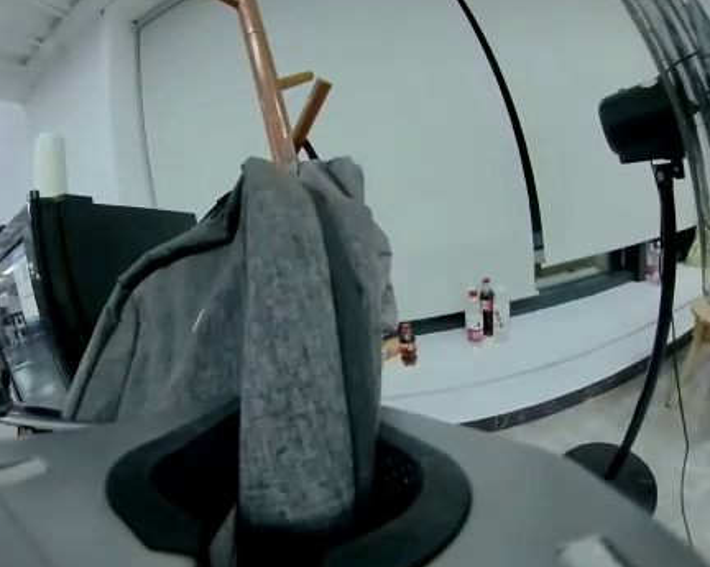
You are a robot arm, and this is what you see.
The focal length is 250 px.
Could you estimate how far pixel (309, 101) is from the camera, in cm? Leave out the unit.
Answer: 22.6
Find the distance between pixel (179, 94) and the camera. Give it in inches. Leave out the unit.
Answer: 33.1
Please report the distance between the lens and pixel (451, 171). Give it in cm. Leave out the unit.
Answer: 94.8
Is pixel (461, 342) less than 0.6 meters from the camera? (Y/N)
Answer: N
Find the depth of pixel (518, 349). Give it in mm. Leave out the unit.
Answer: 980
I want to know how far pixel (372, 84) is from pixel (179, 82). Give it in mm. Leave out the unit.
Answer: 952
